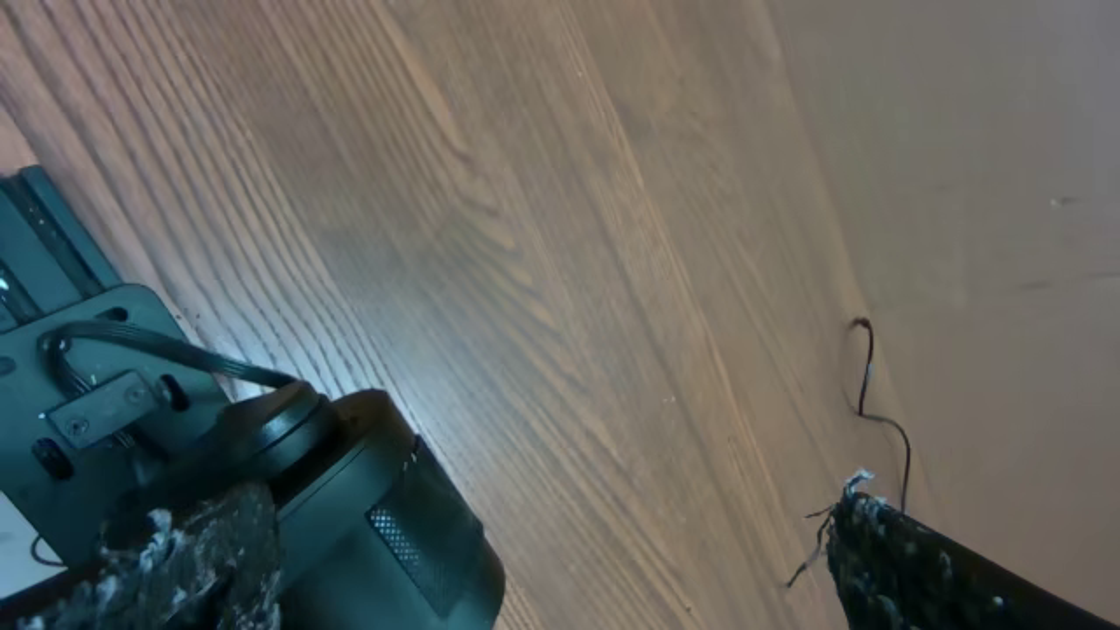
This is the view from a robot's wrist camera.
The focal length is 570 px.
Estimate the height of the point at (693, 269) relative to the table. 0.0 cm
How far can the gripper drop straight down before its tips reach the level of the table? 22.4 cm
